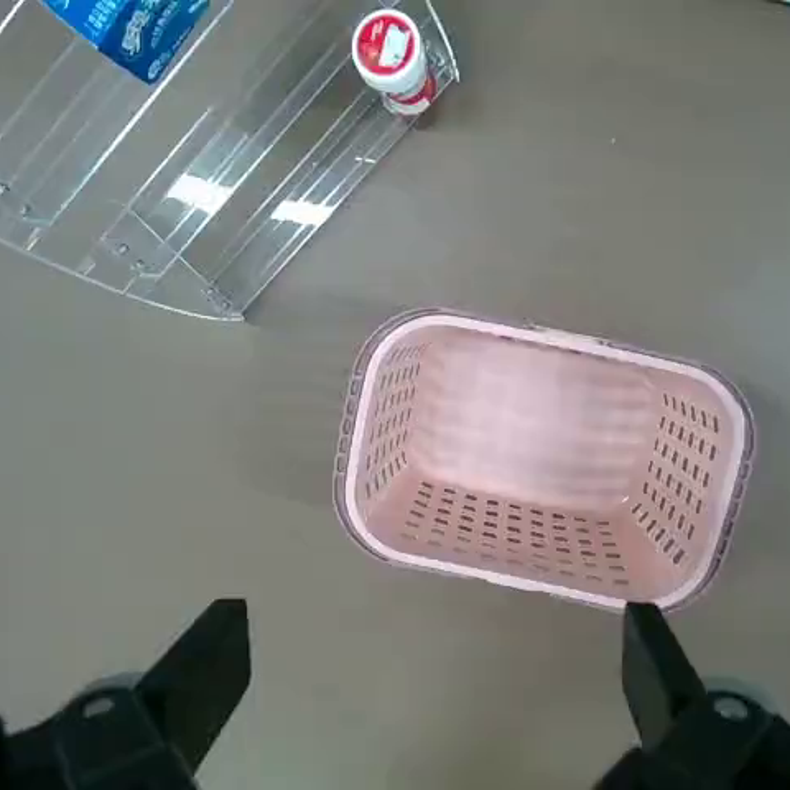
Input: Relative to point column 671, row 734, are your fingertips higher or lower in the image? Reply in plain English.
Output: In the image, the fingertips appear higher than point column 671, row 734.
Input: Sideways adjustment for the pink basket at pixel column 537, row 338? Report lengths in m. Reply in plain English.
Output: The lateral move that lines the hand up with the pink basket is 0.049 metres to the right.
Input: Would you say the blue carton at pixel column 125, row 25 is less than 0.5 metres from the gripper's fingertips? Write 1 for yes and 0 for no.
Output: 1
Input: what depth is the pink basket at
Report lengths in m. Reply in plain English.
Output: In this image, the depth of the pink basket is roughly 0.465 metres.
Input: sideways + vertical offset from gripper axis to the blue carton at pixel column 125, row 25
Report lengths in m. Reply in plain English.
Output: In the gripper's own frame, pointing the fingers straight at the blue carton at pixel column 125, row 25 calls for a shift of 0.198 metres to the left and 0.242 metres up.
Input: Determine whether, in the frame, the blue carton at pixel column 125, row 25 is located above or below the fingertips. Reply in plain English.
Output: The blue carton at pixel column 125, row 25 appears above the fingertips in the frame.
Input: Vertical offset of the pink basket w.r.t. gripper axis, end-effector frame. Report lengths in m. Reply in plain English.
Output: Aligning the fingers with the pink basket, as seen in the wrist camera, takes a vertical move of 0.059 metres up.
